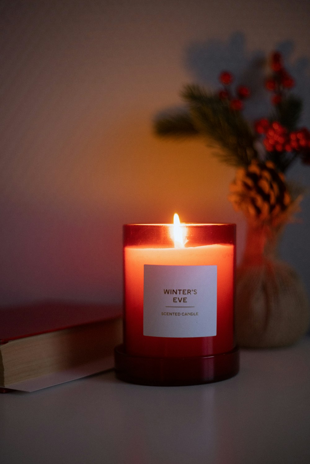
the lit candle located at (178,304) camera range - 47.9 cm.
the candle rim located at (183,224) camera depth - 49.2 cm.
est. length of the candle rim located at (183,224) - 7.5 cm.
depth reading for the candle flame located at (178,233) - 48.5 cm.
